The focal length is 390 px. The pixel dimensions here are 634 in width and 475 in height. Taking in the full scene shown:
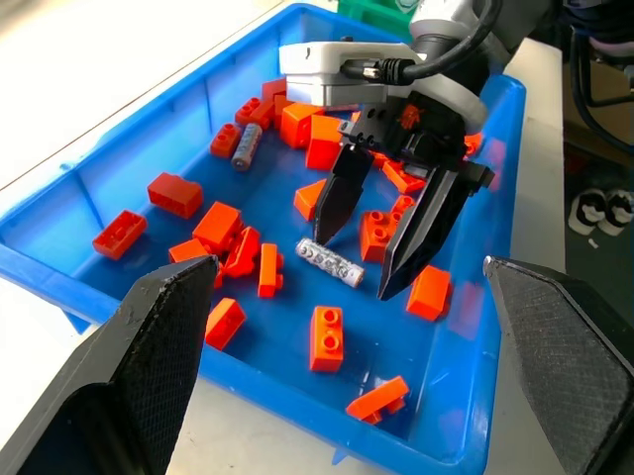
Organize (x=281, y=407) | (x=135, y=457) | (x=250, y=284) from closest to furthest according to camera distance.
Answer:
(x=135, y=457), (x=281, y=407), (x=250, y=284)

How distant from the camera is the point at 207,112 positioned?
293 millimetres

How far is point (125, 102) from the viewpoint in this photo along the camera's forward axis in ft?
0.98

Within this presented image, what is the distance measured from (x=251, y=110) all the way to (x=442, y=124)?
194mm

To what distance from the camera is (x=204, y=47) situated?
1.169ft

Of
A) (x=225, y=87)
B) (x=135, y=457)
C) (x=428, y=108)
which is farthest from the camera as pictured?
(x=225, y=87)

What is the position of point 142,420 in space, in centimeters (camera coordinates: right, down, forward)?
(-2.8, 2.9, 6.1)

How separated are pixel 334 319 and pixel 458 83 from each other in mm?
131

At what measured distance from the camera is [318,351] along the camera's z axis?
198mm

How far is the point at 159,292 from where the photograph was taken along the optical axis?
70 millimetres

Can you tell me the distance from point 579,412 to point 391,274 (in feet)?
0.42

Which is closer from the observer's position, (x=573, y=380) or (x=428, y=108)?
(x=573, y=380)

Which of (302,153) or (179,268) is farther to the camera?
(302,153)

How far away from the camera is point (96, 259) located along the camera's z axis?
9.03 inches

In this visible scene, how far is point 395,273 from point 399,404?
0.07 m

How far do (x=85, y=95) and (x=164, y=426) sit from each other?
31.9cm

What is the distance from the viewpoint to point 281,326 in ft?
0.73

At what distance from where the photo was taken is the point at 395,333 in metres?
0.23

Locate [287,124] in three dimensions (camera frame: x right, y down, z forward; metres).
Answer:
(-0.024, -0.092, 0.315)

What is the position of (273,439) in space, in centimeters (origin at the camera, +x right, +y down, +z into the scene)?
(-2.1, 9.6, 18.5)

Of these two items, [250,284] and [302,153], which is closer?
[250,284]

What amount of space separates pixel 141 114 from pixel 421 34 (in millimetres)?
163

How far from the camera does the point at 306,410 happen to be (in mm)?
144
